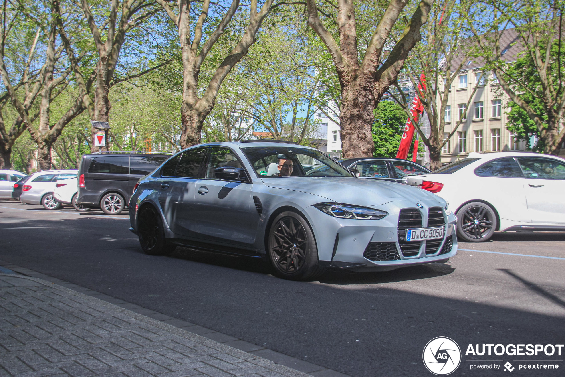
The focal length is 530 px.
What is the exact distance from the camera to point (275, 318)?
4.43 meters

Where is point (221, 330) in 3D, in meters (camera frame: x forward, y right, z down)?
(4.12, -0.48, 1.11)

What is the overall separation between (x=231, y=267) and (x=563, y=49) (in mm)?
23521

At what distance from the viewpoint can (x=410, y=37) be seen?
546 inches

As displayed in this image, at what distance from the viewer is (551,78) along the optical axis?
25.3 m

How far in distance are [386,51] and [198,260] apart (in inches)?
890

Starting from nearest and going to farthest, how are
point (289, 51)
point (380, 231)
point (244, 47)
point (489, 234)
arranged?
point (380, 231) < point (489, 234) < point (244, 47) < point (289, 51)

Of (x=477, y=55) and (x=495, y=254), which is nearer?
(x=495, y=254)

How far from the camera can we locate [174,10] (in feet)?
87.5

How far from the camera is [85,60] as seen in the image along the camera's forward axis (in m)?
30.8

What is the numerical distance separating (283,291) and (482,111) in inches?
2377

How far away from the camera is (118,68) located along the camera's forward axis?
106 feet

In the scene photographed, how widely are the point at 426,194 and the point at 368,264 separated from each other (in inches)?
49.0

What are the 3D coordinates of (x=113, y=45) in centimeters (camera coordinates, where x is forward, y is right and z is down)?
(2358, -759, -641)

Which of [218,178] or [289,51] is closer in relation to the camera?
[218,178]

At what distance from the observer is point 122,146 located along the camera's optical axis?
2940 inches

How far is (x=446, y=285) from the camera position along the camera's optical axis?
5551 mm

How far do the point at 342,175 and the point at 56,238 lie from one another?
655 centimetres

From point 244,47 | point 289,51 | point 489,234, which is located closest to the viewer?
point 489,234

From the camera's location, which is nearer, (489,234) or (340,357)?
(340,357)

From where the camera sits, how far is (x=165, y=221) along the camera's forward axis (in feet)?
24.9

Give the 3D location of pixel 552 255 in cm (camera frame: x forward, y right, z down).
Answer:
(773, 397, 98)

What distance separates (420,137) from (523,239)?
60.2 meters
